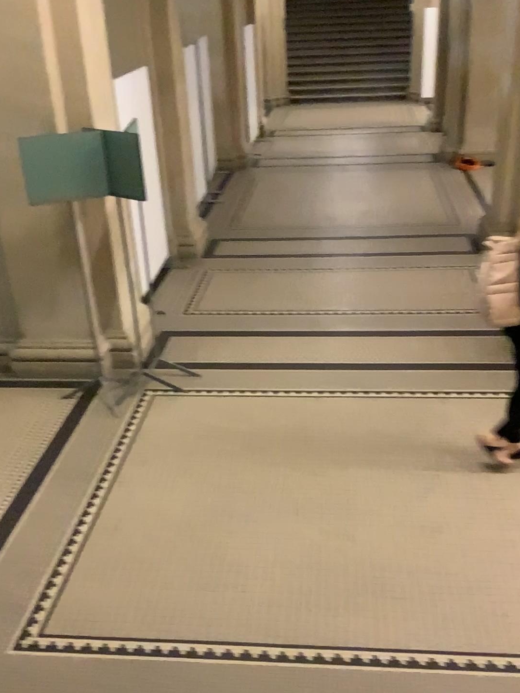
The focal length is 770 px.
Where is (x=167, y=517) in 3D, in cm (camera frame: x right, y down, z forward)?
(-50, 94, 419)

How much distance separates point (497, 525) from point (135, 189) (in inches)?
116

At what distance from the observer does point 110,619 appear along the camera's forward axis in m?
3.51

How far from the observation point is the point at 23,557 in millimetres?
3923

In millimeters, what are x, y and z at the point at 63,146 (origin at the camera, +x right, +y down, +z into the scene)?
(-1222, -1246, 4839)

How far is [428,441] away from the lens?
4.73 meters

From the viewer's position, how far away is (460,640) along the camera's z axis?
3.27 metres

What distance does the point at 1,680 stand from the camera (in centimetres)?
321

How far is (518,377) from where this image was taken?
14.0 ft

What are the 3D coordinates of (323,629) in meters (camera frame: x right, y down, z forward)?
(0.28, 1.26, 3.38)

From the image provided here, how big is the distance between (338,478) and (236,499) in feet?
1.99

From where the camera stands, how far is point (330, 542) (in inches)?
155

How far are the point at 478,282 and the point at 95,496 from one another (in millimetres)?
2436

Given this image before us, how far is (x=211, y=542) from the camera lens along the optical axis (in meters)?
3.98

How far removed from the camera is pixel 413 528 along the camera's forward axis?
399 centimetres
